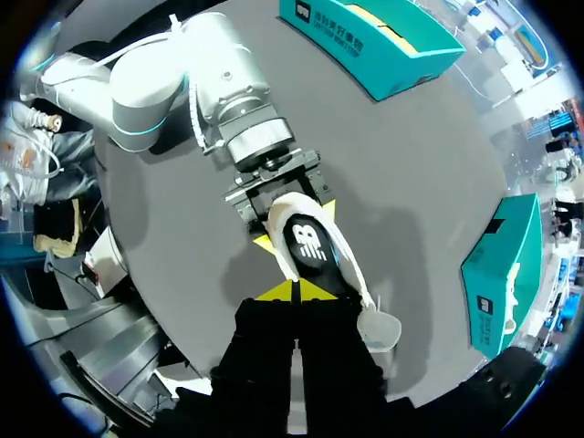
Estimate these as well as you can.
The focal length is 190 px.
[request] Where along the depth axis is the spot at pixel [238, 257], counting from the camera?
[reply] Approx. 292 millimetres.
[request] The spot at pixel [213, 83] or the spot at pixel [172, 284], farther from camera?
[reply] The spot at pixel [172, 284].
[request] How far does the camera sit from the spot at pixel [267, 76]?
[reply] Approx. 310 millimetres.
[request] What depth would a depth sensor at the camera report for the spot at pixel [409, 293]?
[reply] Approx. 296 millimetres.
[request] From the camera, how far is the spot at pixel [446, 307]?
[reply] Approx. 296 millimetres.
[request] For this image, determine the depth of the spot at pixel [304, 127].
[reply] Approx. 306 millimetres.
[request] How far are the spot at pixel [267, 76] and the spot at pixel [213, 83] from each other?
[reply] Approx. 182 millimetres.
